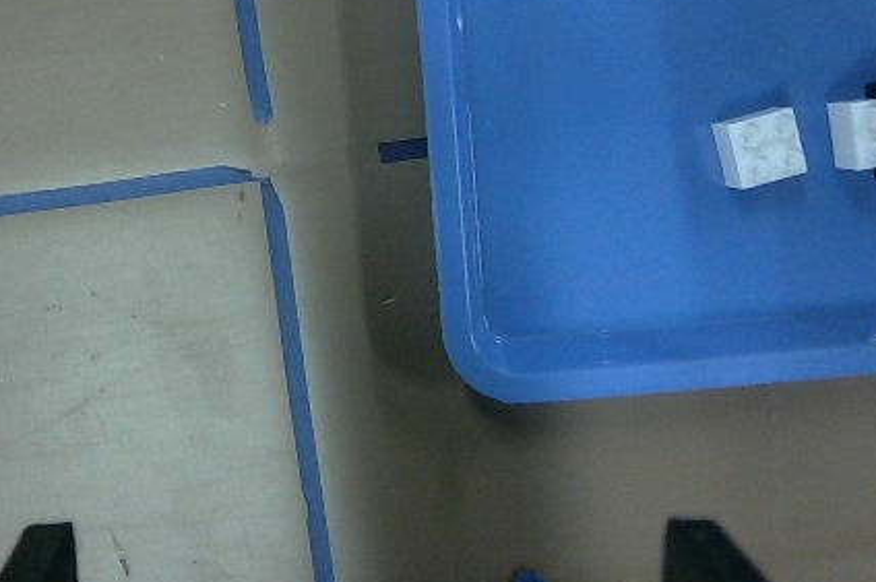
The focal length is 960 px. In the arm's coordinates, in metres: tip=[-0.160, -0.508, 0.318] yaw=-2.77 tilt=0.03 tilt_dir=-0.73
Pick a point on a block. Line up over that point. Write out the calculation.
Block: pixel (761, 151)
Spot straight below the gripper: (335, 251)
Gap right in the image ≈ 0.203 m
Gap up in the image ≈ 0.050 m
Image right, in the arm's axes = (cos(yaw), sin(yaw)) = (cos(-2.77), sin(-2.77)) = (-0.932, -0.363)
Image up, in the arm's axes = (-sin(yaw), cos(yaw)) = (0.363, -0.932)
Move = gap right × image right + gap up × image up = 0.203 × (-0.932, -0.363) + 0.050 × (0.363, -0.932) = (-0.171, -0.120) m
New position = tip + move = (-0.160, -0.508) + (-0.171, -0.120) = (-0.331, -0.628) m
Length of the move = √((-0.171)² + (-0.120)²) = 0.209 m
Lined up before the move (within 0.02 m)? 0.209 ≥ 0.02, so no
